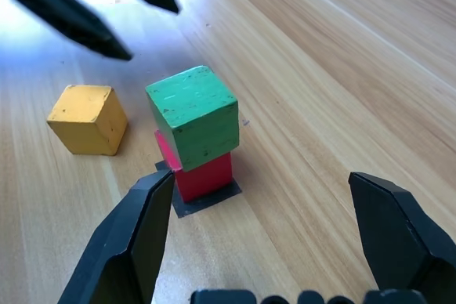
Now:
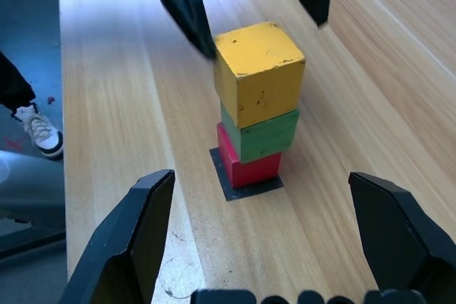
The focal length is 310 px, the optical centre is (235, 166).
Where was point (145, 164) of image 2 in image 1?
[82, 191]
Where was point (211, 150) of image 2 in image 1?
[157, 164]
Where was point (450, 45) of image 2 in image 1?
[395, 25]
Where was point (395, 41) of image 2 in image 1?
[341, 28]
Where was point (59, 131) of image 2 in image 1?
hidden
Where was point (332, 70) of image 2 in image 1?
[281, 64]
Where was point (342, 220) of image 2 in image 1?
[310, 219]
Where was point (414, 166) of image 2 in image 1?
[379, 149]
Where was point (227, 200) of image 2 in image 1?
[179, 216]
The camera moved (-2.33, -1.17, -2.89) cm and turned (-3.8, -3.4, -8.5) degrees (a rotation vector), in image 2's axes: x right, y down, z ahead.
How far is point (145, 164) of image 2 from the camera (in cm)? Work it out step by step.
Match in image 1: (82, 191)
Lens distortion: small
Corrected for the turn = (82, 191) rotated by (3.8, 3.4, 8.5) degrees = (104, 149)
Parallax in x = 104 - 145 = -41 px
Pixels from centre = 104 - 235 = -131 px
Depth = (focal length * move right - pixels from centre * move ahead) / parallax = (310 * (-2.33) - (-131) * (-2.89)) / (-41) = (-722.3 - 378.59) / (-41) = -1100.89 / (-41) = 26.9 cm
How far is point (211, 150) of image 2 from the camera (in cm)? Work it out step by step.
Match in image 1: (157, 164)
Lens distortion: small
Corrected for the turn = (157, 164) rotated by (3.8, 3.4, 8.5) degrees = (179, 134)
Parallax in x = 179 - 211 = -32 px
Pixels from centre = 179 - 235 = -56 px
Depth = (focal length * move right - pixels from centre * move ahead) / parallax = (310 * (-2.33) - (-56) * (-2.89)) / (-32) = (-722.3 - 161.84) / (-32) = -884.14 / (-32) = 27.6 cm
